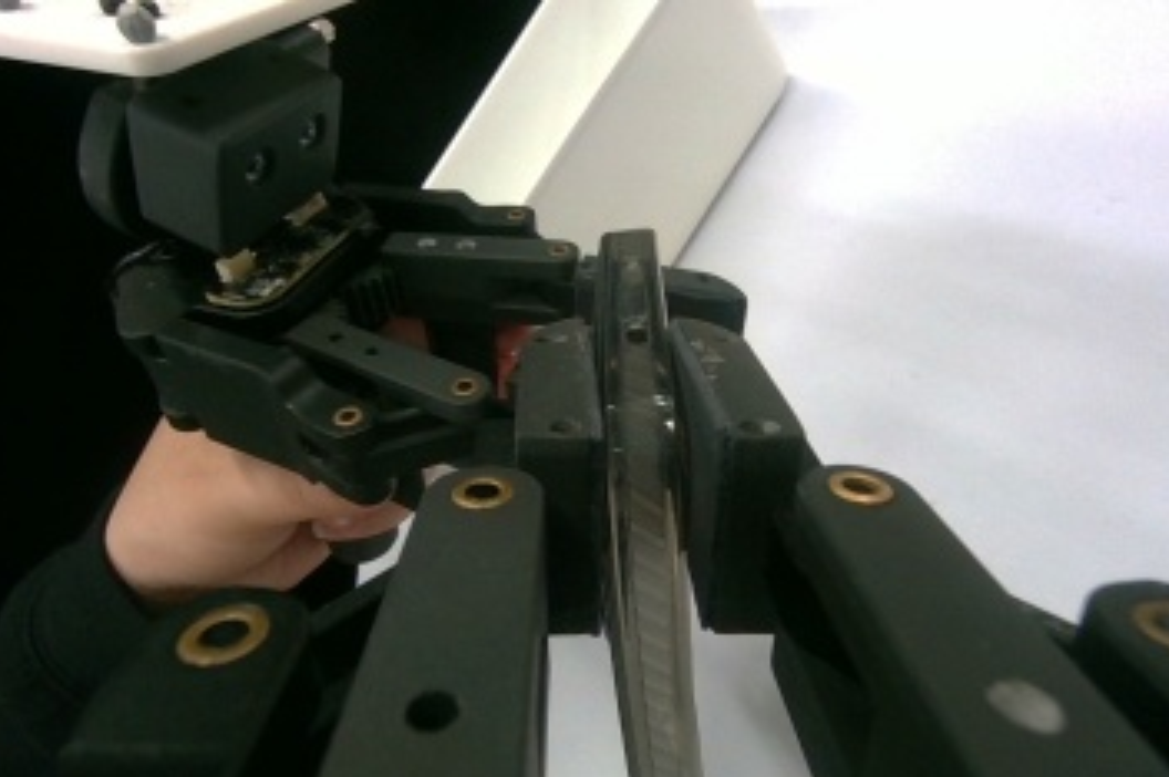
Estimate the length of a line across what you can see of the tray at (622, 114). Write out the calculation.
Actual size: about 12.7 cm
Opposite edges: (516, 46), (726, 180)
Size in the image = sqrt((726 - 516)^2 + (180 - 46)^2) = 249 px
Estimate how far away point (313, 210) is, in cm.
19.4
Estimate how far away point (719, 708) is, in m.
0.251
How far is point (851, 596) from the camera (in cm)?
6.0
